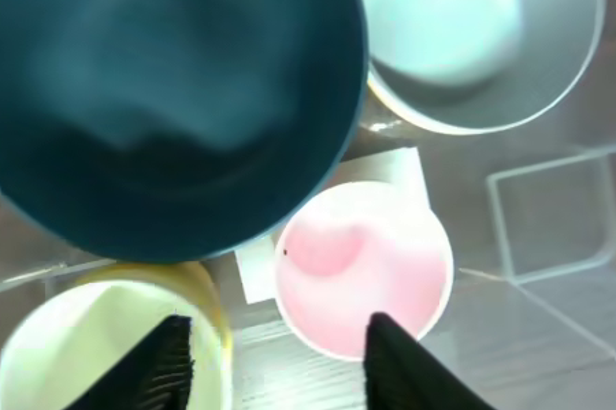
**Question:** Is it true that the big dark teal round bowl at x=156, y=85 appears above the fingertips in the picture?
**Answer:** Yes.

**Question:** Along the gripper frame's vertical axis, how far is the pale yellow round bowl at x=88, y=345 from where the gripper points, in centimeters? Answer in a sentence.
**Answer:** The up/down offset of the pale yellow round bowl at x=88, y=345 from the tool axis, in the tool frame, is 8.2 cm down.

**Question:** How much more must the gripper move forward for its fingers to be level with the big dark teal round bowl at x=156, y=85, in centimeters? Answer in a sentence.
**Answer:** The along-axis distance from the fingertips to the big dark teal round bowl at x=156, y=85 works out to 16.1 cm.

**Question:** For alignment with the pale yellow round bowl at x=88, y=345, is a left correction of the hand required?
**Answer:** Yes.

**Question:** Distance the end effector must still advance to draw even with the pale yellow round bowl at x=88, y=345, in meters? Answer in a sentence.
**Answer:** Only counting the approach direction, the pale yellow round bowl at x=88, y=345 is forward of the fingertip plane by 0.074 m.

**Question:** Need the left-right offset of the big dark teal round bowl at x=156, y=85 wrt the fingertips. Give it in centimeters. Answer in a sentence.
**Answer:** The horizontal offset in the image from the tool tip to the big dark teal round bowl at x=156, y=85 is 5.8 cm left.

